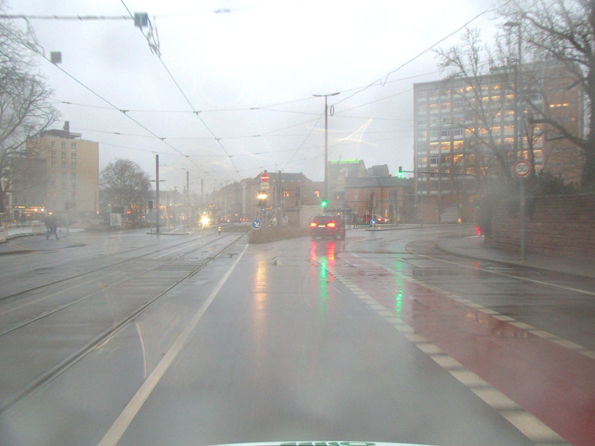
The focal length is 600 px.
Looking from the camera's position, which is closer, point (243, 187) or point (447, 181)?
point (447, 181)

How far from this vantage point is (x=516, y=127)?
22.4m

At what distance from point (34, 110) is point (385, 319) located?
67.7 ft

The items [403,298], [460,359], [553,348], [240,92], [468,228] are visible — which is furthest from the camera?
[240,92]

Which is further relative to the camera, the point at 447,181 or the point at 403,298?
the point at 447,181

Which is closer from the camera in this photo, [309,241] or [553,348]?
[553,348]

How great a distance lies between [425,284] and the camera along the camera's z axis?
1442 centimetres

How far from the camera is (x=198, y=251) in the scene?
36.6 metres

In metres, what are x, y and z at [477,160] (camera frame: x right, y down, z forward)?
(6.85, -2.26, 22.86)

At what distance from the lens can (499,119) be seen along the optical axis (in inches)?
890

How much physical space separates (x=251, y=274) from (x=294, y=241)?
10.8 ft

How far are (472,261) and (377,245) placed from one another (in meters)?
40.9

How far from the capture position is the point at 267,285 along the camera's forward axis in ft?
121

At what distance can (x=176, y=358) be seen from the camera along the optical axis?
6.72 meters

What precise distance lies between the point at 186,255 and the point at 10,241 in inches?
647

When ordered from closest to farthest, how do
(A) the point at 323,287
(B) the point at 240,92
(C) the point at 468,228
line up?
(C) the point at 468,228 < (A) the point at 323,287 < (B) the point at 240,92

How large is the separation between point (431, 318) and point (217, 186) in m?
28.4

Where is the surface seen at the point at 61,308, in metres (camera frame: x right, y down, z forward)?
(-4.04, 1.40, 10.27)

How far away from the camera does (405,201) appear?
63.4 metres

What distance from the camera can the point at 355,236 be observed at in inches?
2523

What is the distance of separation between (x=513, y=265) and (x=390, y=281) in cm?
888

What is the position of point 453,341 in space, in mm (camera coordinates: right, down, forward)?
(1992, 1442, 7650)

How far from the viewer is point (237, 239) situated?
121 feet
